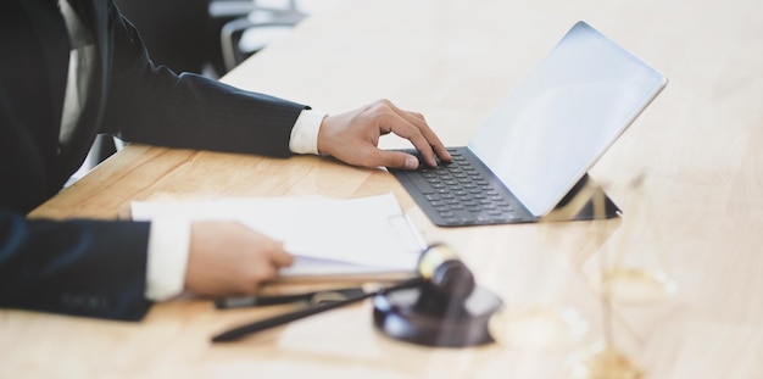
When you look at this photo, can you tell me which of the two, the laptop keyboard @ column 461, row 193 or the wooden sound block @ column 435, row 317, is positioned farther away from the camera that took it?
laptop keyboard
When you look at this photo, can you tell me which of the two, the surface at column 272, row 131 or the white paper document @ column 313, row 230, is positioned farther away from the camera that took it?
surface at column 272, row 131
When you look at this photo, can you tell me which of the two, the white shirt cuff @ column 167, row 258 or the surface at column 631, row 159, is positioned farther away from the camera that took it?
surface at column 631, row 159
Quick check: how far is the white shirt cuff @ column 167, row 258 from the laptop keyboard @ column 461, row 193, in cm? Digits only.
41
Does the surface at column 178, row 310 lie beyond 60 centimeters of the camera?
Yep.
What's the camera's distance to the surface at column 4, row 288, in cm? Digits only.
131
how far is it the wooden sound block @ column 435, row 317 to the white paper document @ column 313, row 230
Report lengths in cm. Digits only.
22
